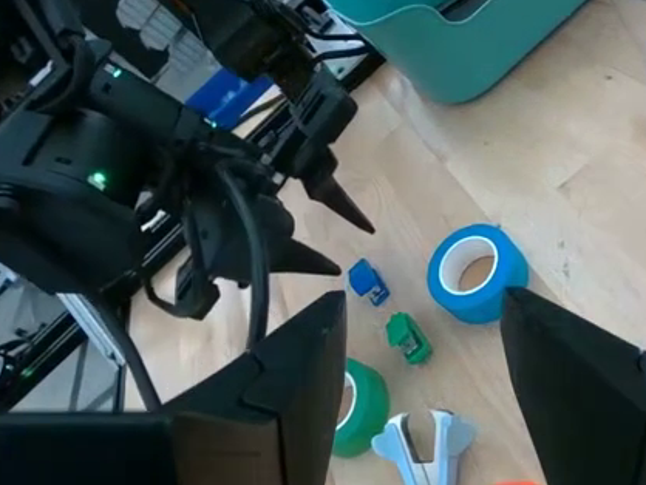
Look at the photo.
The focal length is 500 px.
Input: Spin the picture a full turn in its own plane. Which side of the blue tape roll @ (476, 241) is the green tape roll @ (367, 406) on then, right or left?
Output: left
Input: An arm moving in from the image's right side grabs the first object it reaches horizontally. Which is it, the green tape roll @ (367, 406) or the blue tape roll @ (476, 241)?
Output: the blue tape roll
